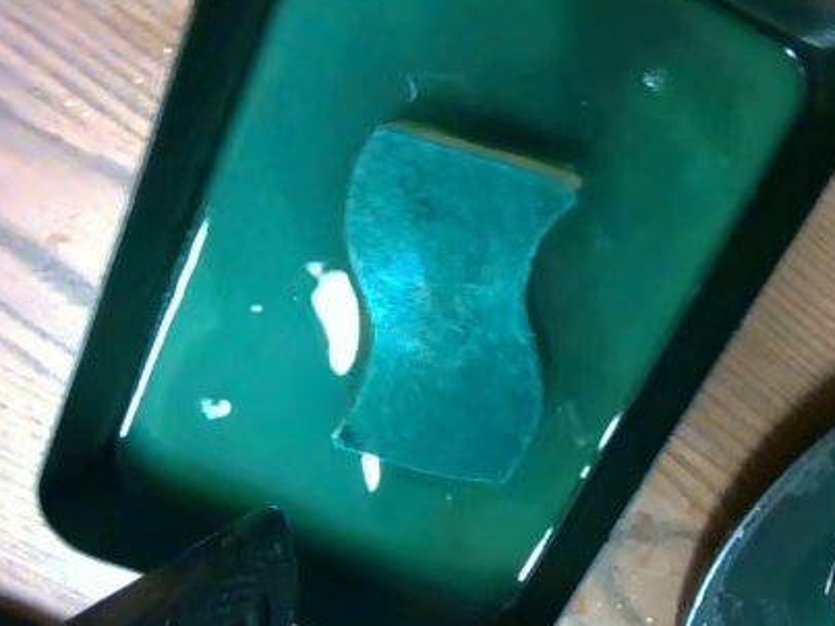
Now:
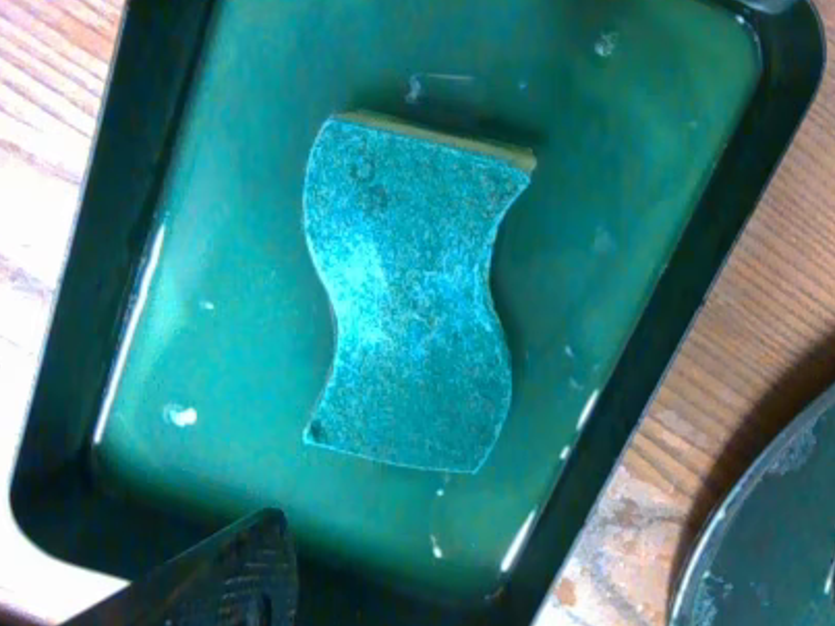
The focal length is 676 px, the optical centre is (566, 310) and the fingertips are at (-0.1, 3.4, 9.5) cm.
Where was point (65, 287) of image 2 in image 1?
[110, 281]
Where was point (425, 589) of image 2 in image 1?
[441, 595]
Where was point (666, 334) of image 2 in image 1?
[698, 356]
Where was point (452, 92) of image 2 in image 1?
[502, 107]
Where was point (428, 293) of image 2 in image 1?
[468, 305]
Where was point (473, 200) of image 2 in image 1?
[518, 215]
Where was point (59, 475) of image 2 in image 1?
[85, 469]
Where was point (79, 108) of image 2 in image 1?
[125, 103]
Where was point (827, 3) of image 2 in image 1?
out of view
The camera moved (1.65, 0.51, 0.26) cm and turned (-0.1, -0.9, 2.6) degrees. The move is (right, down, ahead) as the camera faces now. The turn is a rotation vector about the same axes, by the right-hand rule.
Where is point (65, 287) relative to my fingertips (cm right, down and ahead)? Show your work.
Match in image 1: (110, 281)
Lens distortion: small
Without the rotation = (110, 281) rotated by (0.1, 0.9, -2.6) degrees = (124, 300)
Disparity in x = 124 - 65 = 59 px
Pixels from centre = 124 - 566 = -442 px
Depth = (focal length * move right - pixels from centre * move ahead) / disparity = (676 * 1.65 - (-442) * 0.26) / 59 = (1115.4 - (-114.92)) / 59 = 1230.32 / 59 = 20.9 cm
Right of the camera: about -15.7 cm
Down from the camera: about -0.7 cm
Offset = (right, down, depth) - fingertips = (-15.7, -0.7, 20.9) - (-0.1, 3.4, 9.5) = (-15.6, -4.1, 11.4) cm
Between the fingers? no
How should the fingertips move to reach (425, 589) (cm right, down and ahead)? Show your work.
Match in image 1: (441, 595)
Lens distortion: small
Without the rotation = (441, 595) rotated by (0.1, 0.9, -2.6) degrees = (465, 598)
Disparity in x = 465 - 425 = 40 px
Pixels from centre = 465 - 566 = -101 px
Depth = (focal length * move right - pixels from centre * move ahead) / disparity = (676 * 1.65 - (-101) * 0.26) / 40 = (1115.4 - (-26.26)) / 40 = 1141.66 / 40 = 28.5 cm
Right of the camera = (x - centre x) * depth / focal length = (425 - 566) * 28.5 / 676 = -5.9 cm
Down from the camera = (y - centre y) * depth / focal length = (589 - 310) * 28.5 / 676 = 11.8 cm
Offset = (right, down, depth) - fingertips = (-5.9, 11.8, 28.5) - (-0.1, 3.4, 9.5) = (-5.8, 8.4, 19.0) cm
Between the fingers? no
